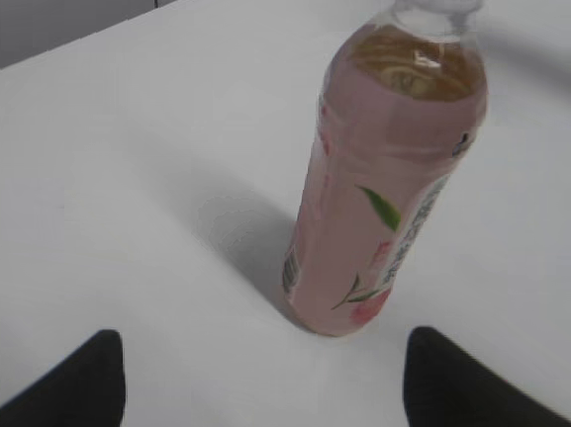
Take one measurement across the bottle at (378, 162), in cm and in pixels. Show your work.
Physical size ≈ 5.7 cm
Edge pixels: (312, 148), (449, 177)
Size in the image = √((449 - 312)² + (177 - 148)²) = 140 px
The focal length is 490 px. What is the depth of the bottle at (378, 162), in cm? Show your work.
Depth = focal length × physical size / size in the image = 490 × 5.7 / 140 = 19.9 cm
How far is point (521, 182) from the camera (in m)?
0.394
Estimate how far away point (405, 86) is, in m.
0.169
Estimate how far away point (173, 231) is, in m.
0.337
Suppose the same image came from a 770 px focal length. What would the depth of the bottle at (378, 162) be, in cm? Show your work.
Depth = focal length × physical size / size in the image = 770 × 5.7 / 140 = 31.4 cm
